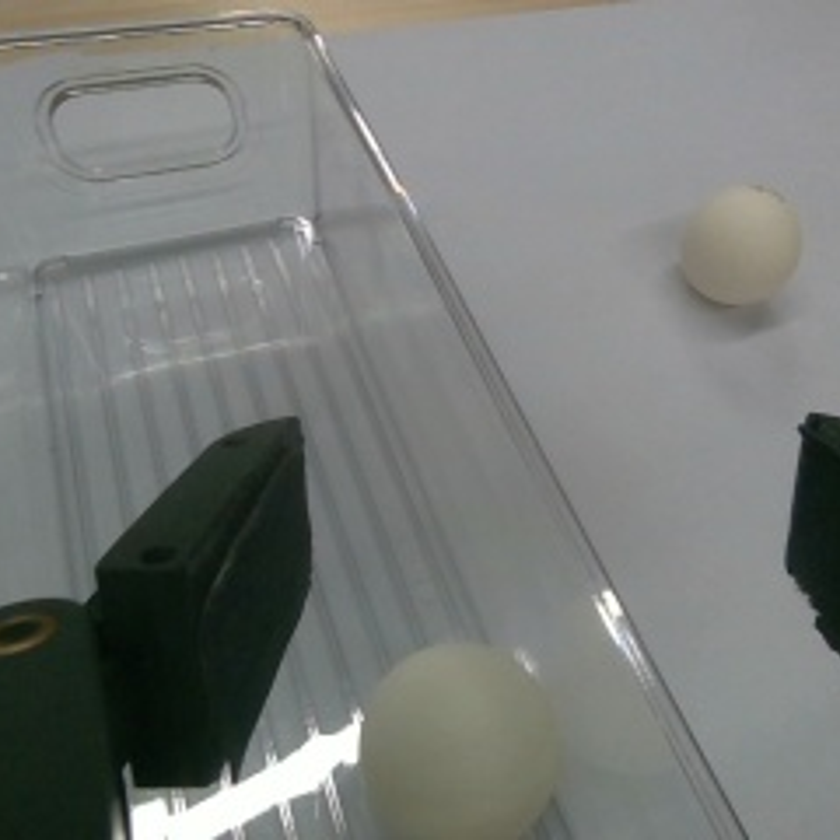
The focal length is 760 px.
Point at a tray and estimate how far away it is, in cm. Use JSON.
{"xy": [180, 281], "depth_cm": 24.4}
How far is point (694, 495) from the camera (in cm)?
22.1
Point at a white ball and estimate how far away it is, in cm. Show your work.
Pixel: (740, 239)
Edge pixels: (684, 245), (799, 245)
Apparent size = 799 - 684 = 115 px
Physical size ~ 3.6 cm
Distance = focal length * physical size / apparent size = 760 * 3.6 / 115 = 23.8 cm
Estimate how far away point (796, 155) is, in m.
0.325
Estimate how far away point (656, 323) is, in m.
0.259
